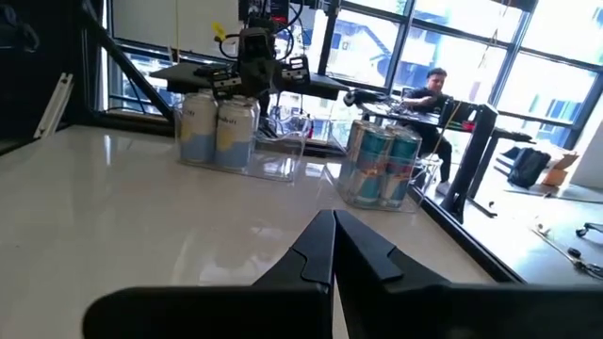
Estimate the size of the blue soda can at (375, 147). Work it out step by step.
Real size ≈ 7.7 cm
Opposite edges: (369, 170), (381, 128)
Size in the image = √((381 − 369)² + (170 − 128)²) = 44 px
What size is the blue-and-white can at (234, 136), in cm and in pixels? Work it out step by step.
Real size ≈ 13.5 cm
Opposite edges: (232, 168), (237, 96)
Size in the image = √((237 − 232)² + (168 − 96)²) = 72 px
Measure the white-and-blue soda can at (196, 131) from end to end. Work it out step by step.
Real size ≈ 12.9 cm
Opposite edges: (195, 162), (199, 93)
Size in the image = √((199 − 195)² + (162 − 93)²) = 69 px
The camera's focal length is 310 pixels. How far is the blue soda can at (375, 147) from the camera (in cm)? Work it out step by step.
Depth = focal length × real size / size in the image = 310 × 7.7 / 44 = 54.2 cm
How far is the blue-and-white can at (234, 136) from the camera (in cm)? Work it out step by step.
Depth = focal length × real size / size in the image = 310 × 13.5 / 72 = 58.1 cm
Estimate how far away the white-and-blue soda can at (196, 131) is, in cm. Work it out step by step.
Depth = focal length × real size / size in the image = 310 × 12.9 / 69 = 58.0 cm
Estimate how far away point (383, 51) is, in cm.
348.1
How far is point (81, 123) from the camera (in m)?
0.671
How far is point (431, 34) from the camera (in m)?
3.538
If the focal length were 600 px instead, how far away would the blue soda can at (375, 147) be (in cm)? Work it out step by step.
Depth = focal length × real size / size in the image = 600 × 7.7 / 44 = 105.0 cm
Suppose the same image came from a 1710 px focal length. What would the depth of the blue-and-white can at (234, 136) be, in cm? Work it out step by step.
Depth = focal length × real size / size in the image = 1710 × 13.5 / 72 = 320.6 cm
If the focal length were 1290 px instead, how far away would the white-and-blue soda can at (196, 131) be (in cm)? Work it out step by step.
Depth = focal length × real size / size in the image = 1290 × 12.9 / 69 = 241.2 cm
